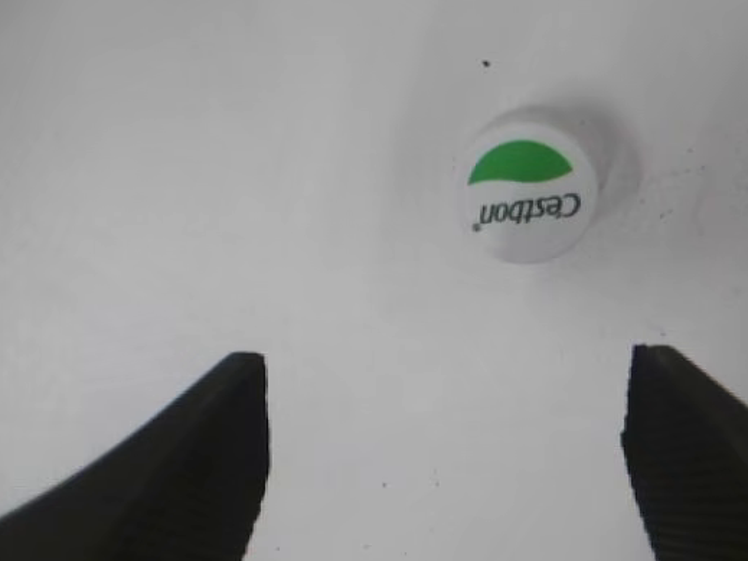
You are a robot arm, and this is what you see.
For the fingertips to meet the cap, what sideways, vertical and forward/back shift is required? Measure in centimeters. The arm brings its fingertips to the cap by translating the gripper 1.7 cm right, 2.5 cm up and 3.9 cm forward.
